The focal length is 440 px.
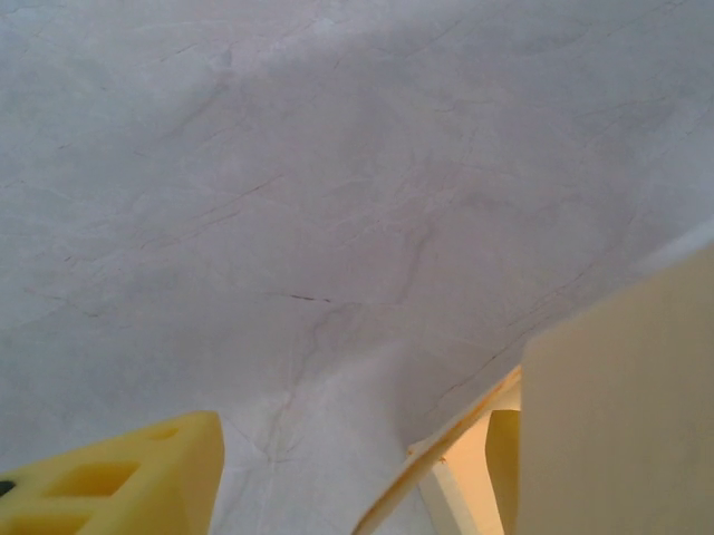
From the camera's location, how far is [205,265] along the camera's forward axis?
199 mm

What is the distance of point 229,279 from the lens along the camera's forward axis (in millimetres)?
198

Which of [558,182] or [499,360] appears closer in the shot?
[499,360]

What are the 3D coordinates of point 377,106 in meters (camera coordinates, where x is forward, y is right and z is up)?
(0.226, 0.014, 0.084)

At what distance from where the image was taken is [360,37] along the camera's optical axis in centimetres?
23.8

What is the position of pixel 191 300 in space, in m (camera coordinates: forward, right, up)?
(0.194, -0.071, -0.014)

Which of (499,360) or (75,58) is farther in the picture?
(75,58)

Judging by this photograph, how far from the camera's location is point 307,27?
9.37 inches

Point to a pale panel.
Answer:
[625,414]

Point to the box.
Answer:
(445, 451)

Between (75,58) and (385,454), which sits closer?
(385,454)

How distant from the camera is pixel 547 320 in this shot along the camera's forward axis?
0.199 meters

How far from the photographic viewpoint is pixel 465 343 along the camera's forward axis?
0.195 metres

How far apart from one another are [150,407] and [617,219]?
234mm

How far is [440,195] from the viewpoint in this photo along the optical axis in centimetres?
21.4

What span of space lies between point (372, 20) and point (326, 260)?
0.142 metres

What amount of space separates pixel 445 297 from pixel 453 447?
64 millimetres

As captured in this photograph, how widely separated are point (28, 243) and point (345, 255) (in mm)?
145

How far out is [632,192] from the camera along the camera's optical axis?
22.0 centimetres
